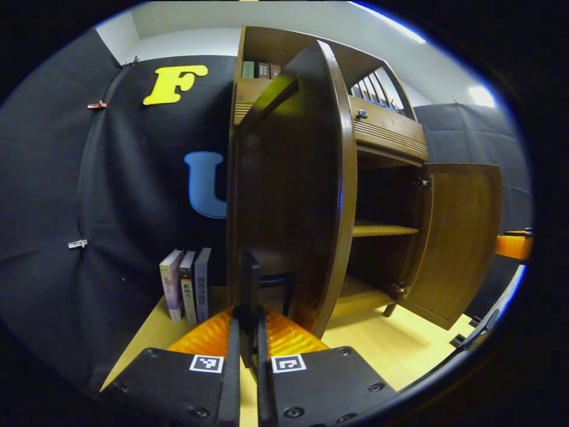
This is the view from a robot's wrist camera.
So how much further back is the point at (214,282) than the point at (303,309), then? 0.633 m
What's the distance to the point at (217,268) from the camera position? 0.755 m
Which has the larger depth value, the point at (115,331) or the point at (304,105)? The point at (115,331)
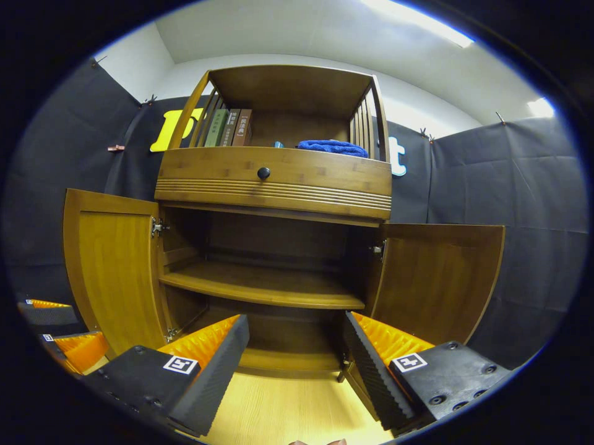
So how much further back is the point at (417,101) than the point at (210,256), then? 0.430 m
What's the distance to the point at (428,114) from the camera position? 1.180 m
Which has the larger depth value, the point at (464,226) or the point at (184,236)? The point at (184,236)
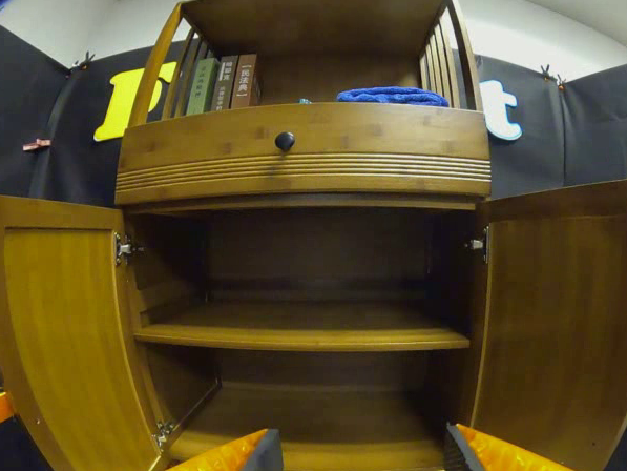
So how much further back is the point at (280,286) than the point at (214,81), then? 0.135 m
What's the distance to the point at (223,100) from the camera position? 0.677 m
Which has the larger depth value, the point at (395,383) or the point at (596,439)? The point at (395,383)
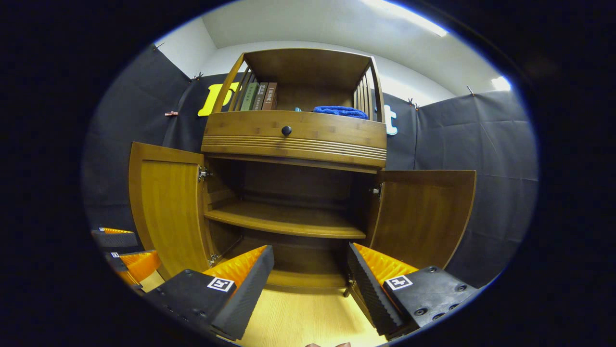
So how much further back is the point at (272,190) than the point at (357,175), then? 0.158 m
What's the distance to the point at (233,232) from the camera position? 0.659 m
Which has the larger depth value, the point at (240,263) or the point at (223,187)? The point at (223,187)
